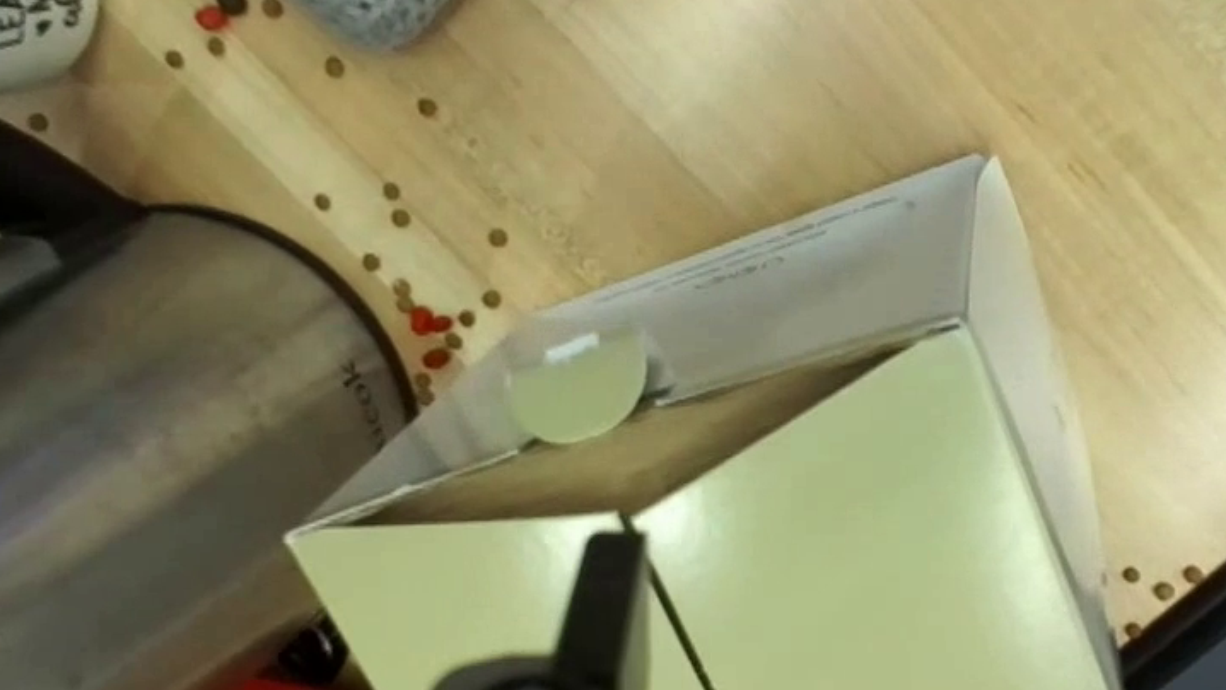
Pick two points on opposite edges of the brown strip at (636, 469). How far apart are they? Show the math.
Physical size ≈ 1.7 cm
Edges: (622, 427), (649, 506)
Apparent size = sqrt((649 - 622)^2 + (506 - 427)^2) = 83 px
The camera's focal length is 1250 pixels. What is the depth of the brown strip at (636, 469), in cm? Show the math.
Depth = focal length * physical size / apparent size = 1250 * 1.7 / 83 = 25.6 cm
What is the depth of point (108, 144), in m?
0.413
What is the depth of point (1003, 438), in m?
0.226
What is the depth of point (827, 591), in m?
0.244
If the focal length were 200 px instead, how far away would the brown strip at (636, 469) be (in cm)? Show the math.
Depth = focal length * physical size / apparent size = 200 * 1.7 / 83 = 4.1 cm
